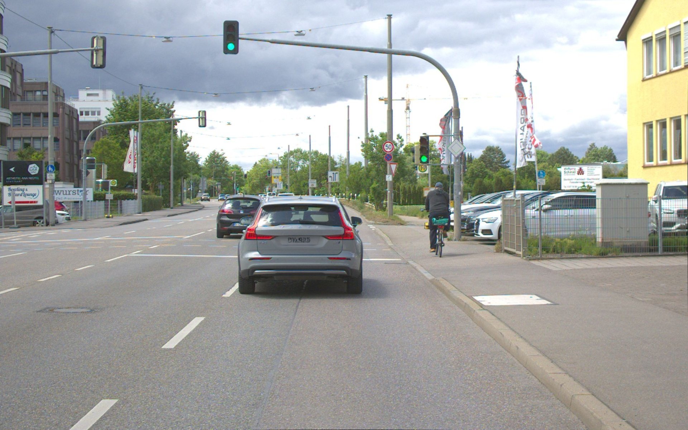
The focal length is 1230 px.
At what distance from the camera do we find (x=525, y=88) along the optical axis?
1294 inches

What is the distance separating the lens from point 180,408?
8990 mm

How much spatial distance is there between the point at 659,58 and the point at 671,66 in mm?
1658

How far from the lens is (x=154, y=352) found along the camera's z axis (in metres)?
12.1

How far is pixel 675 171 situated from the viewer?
45552 mm

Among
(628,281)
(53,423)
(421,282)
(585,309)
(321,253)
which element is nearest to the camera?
(53,423)

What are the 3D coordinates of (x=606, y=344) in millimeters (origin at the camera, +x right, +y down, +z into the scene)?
(2545, 1272, 11780)

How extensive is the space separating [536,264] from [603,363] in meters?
14.7

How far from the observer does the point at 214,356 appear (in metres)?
11.9

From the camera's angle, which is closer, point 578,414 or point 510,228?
point 578,414

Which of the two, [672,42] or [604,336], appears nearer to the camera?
[604,336]

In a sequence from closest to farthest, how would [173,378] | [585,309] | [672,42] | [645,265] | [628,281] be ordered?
[173,378]
[585,309]
[628,281]
[645,265]
[672,42]

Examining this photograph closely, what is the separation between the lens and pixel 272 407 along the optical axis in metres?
9.17

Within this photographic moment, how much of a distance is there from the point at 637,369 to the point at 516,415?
1836 millimetres

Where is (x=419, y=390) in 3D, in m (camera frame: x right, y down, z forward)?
(0.63, 1.43, 9.86)

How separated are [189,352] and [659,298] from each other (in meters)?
7.54

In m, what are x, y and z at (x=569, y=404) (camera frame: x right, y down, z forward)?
(1.66, 1.40, 8.92)

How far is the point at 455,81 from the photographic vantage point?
3631 centimetres

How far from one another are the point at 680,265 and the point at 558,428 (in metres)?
16.0

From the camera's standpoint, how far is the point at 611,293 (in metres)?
17.9

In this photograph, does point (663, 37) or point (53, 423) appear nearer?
point (53, 423)

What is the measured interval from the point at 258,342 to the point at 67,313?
163 inches

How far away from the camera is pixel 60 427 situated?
26.9 ft
